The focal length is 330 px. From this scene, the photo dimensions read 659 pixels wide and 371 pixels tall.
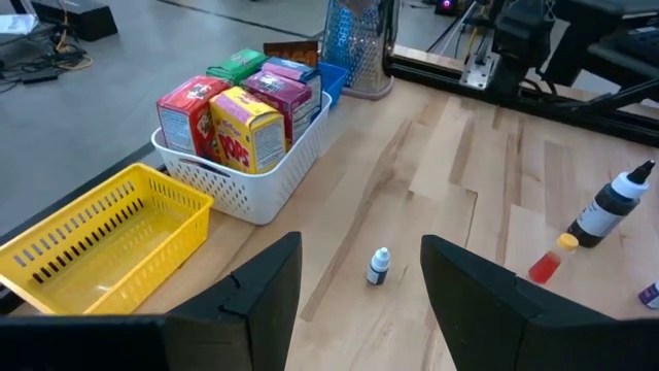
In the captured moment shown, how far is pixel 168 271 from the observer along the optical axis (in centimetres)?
32.3

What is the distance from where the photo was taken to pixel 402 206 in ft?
1.400

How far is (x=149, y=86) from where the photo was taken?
224.9 centimetres

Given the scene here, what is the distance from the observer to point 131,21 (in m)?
3.021

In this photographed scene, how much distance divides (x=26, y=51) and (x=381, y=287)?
323.7 cm

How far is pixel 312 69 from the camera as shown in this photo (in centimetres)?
39.3

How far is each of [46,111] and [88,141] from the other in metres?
0.445

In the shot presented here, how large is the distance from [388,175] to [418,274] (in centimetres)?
15.7

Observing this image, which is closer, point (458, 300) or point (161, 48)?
point (458, 300)

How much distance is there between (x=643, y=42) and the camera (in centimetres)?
69.3

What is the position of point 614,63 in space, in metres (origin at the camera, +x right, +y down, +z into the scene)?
(0.623, -0.277, 0.730)

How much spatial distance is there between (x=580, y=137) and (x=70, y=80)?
9.227ft

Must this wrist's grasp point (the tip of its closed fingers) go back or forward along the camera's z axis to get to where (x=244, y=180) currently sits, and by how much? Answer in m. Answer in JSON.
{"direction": "forward", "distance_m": 0.216}

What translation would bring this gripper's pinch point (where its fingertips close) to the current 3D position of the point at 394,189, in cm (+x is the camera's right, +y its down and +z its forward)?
(7.4, -1.9, 33.9)

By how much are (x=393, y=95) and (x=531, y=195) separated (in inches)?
11.95

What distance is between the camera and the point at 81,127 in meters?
1.870

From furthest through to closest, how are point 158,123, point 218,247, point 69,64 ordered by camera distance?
1. point 69,64
2. point 158,123
3. point 218,247

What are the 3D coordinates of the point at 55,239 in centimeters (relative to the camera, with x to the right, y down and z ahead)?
(-25.7, 4.7, 30.6)

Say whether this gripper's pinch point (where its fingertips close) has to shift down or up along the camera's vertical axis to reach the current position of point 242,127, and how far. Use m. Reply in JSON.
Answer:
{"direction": "up", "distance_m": 0.076}

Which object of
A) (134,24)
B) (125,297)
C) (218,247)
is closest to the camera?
(125,297)

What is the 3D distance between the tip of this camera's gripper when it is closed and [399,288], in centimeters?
25.3

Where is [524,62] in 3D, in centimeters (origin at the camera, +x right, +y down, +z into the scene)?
(34.6, -22.8, 59.6)

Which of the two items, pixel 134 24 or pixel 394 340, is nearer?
pixel 394 340

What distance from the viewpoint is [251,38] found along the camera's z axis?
9.667 ft

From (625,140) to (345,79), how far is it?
1.672ft

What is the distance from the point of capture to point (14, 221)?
1.384 metres

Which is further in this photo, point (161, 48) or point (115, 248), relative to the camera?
point (161, 48)
